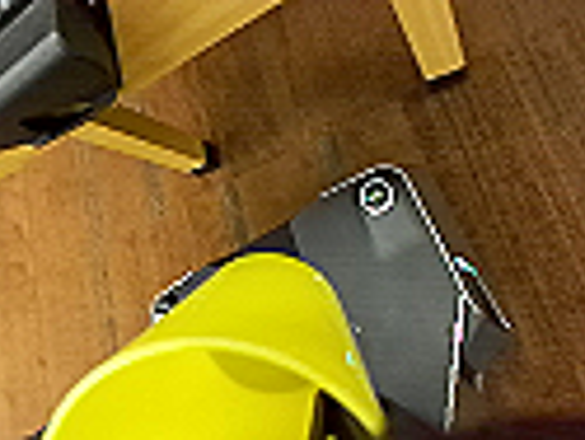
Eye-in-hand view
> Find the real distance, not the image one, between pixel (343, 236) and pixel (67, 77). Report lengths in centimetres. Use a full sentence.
The distance of pixel (343, 236) from pixel (67, 77) is about 48.4 centimetres.
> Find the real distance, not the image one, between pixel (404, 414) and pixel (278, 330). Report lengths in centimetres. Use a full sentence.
The distance of pixel (404, 414) from pixel (278, 330) is about 4.1 centimetres.
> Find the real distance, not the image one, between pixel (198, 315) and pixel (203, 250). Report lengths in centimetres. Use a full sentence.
The distance of pixel (198, 315) from pixel (203, 250) is about 115.8 centimetres.
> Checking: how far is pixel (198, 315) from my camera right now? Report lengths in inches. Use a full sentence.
The camera is separated from pixel (198, 315) by 5.1 inches.
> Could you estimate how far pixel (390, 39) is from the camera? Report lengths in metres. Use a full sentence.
Measured from the camera, pixel (390, 39) is 1.021 metres away.
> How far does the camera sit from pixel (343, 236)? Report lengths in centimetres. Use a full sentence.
In this image, the depth of pixel (343, 236) is roughly 72.2 centimetres.
